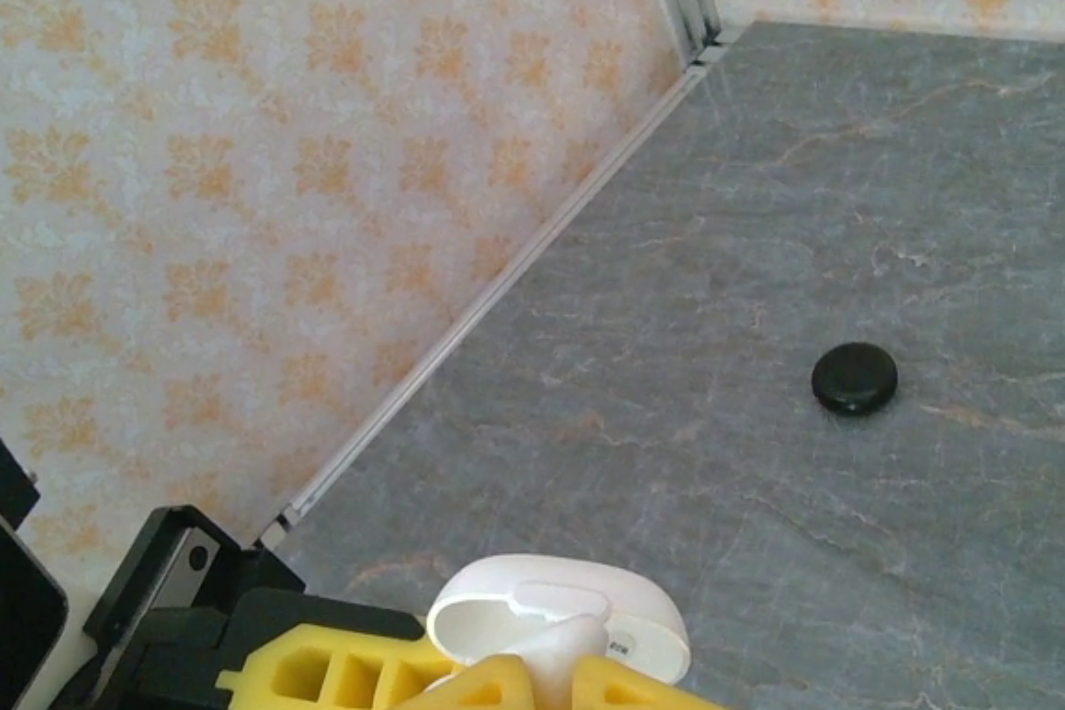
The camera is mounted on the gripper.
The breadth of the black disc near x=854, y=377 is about 4.9 centimeters.
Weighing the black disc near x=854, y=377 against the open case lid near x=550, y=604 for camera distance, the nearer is the open case lid.
